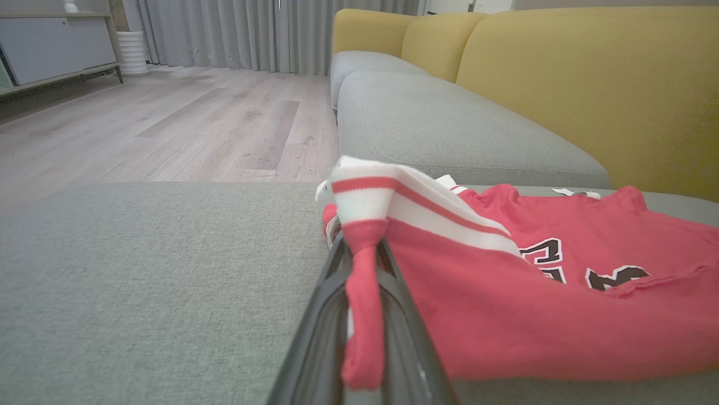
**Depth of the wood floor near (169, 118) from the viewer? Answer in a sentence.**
The wood floor near (169, 118) is at a depth of 154.6 centimetres.

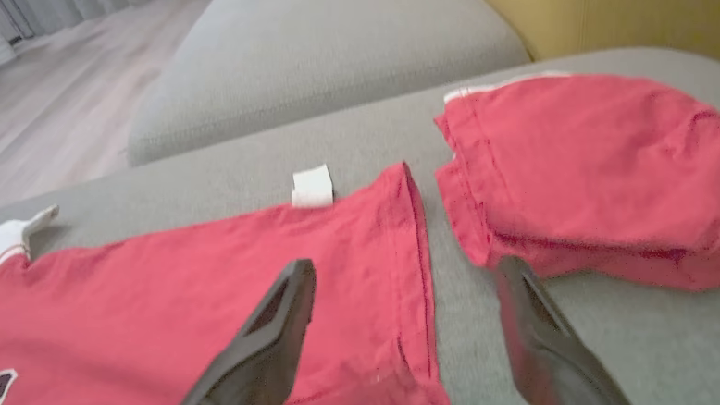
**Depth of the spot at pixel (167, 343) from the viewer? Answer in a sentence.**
The spot at pixel (167, 343) is at a depth of 23.0 centimetres.

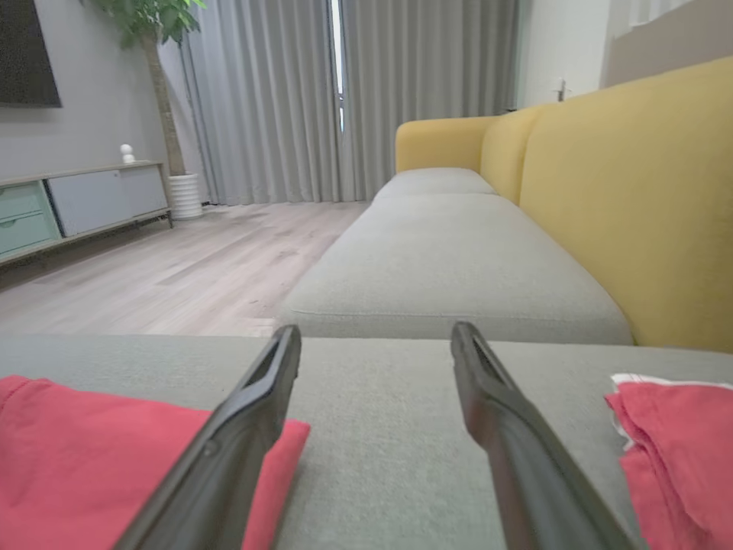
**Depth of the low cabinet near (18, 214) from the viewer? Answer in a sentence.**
The low cabinet near (18, 214) is at a depth of 183.4 centimetres.

